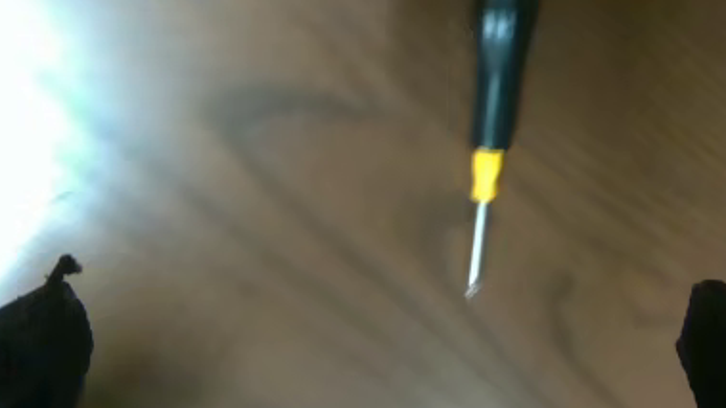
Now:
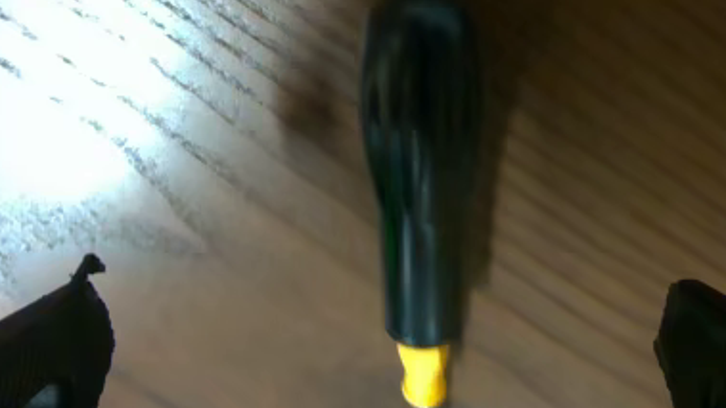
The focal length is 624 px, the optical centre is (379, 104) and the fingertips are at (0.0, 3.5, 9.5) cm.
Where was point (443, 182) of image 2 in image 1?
[513, 49]
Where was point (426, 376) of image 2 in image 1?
[490, 176]
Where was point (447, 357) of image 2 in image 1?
[501, 164]
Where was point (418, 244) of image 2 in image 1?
[500, 87]
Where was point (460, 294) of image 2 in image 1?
[513, 120]
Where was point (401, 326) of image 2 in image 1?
[483, 135]
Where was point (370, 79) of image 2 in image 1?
out of view
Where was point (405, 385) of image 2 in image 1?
[477, 184]
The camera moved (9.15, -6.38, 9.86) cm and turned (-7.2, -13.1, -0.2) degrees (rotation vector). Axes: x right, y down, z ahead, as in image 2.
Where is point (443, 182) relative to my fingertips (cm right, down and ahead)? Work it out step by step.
In image 1: (513, 49)
Lens distortion: small
With the camera's turn undone = (513, 49) rotated by (7.2, 13.1, 0.2) degrees = (678, -39)
Disparity in x = 678 - 443 = 235 px
Pixels from centre = 678 - 379 = 299 px
Depth = (focal length × move right - pixels from centre × move ahead) / disparity = (624 × 9.15 - 299 × 9.86) / 235 = (5709.6 - 2948.14) / 235 = 2761.46 / 235 = 11.8 cm
Right of the camera = (x - centre x) × depth / focal length = (443 - 379) × 11.8 / 624 = 1.2 cm
Down from the camera = (y - centre y) × depth / focal length = (182 - 104) × 11.8 / 624 = 1.5 cm
From the fingertips = (right, down, depth) - fingertips = (1.2, 1.5, 11.8) - (0.0, 3.5, 9.5) = (1.2, -2.0, 2.3) cm
Would the fingertips close on that exact spot? no
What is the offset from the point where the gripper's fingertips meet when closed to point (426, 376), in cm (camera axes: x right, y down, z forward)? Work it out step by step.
In image 1: (490, 176)
Lens distortion: small
With the camera's turn undone = (490, 176) rotated by (7.2, 13.1, 0.2) degrees = (645, 100)
Disparity in y = 100 - 376 = -276 px
Pixels from centre = 100 - 104 = -4 px
Depth = (focal length × move down - pixels from centre × move ahead) / disparity = (624 × (-6.38) - (-4) × 9.86) / (-276) = (-3981.12 - (-39.44)) / (-276) = -3941.68 / (-276) = 14.3 cm
Right of the camera = (x - centre x) × depth / focal length = (426 - 379) × 14.3 / 624 = 1.1 cm
Down from the camera = (y - centre y) × depth / focal length = (376 - 104) × 14.3 / 624 = 6.2 cm
From the fingertips = (right, down, depth) - fingertips = (1.1, 6.2, 14.3) - (0.0, 3.5, 9.5) = (1.1, 2.7, 4.8) cm
Would the fingertips close on that exact spot? no
